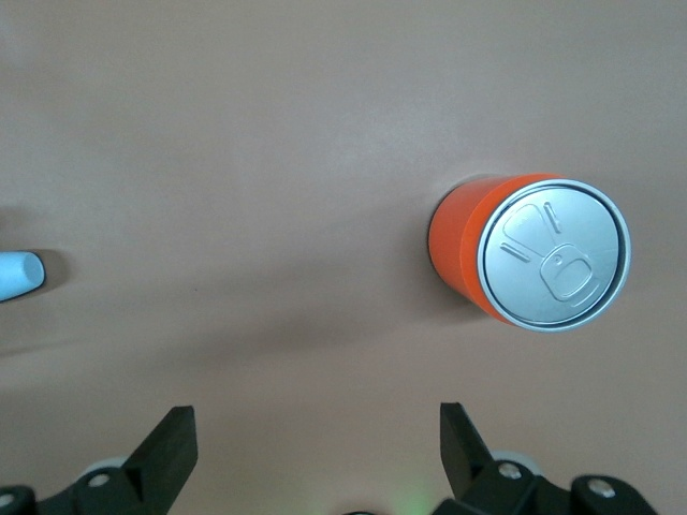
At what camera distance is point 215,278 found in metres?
0.630

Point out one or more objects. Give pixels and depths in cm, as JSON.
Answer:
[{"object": "red can", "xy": [505, 263], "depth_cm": 43.5}]

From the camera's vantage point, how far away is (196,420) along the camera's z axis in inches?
26.04

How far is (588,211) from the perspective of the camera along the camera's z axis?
0.428m

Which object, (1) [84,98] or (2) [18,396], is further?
(2) [18,396]

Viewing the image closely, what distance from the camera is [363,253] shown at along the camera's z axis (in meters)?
0.630

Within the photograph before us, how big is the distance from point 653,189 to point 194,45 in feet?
2.324

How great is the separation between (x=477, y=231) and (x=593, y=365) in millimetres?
396

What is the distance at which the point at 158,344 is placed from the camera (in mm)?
644

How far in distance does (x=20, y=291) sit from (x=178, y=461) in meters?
0.605

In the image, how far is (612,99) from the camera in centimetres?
60.4

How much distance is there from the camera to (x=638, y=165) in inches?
24.36

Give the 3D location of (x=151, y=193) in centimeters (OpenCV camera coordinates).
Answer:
(-28.7, -9.7, 61.0)

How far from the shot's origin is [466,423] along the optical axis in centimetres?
13.7

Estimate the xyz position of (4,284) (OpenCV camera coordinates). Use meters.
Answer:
(-0.468, 0.035, 0.563)

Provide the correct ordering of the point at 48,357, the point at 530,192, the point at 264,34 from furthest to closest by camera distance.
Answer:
the point at 48,357, the point at 264,34, the point at 530,192

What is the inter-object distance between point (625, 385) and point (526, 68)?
52.6cm

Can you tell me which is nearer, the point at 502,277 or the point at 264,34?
the point at 502,277
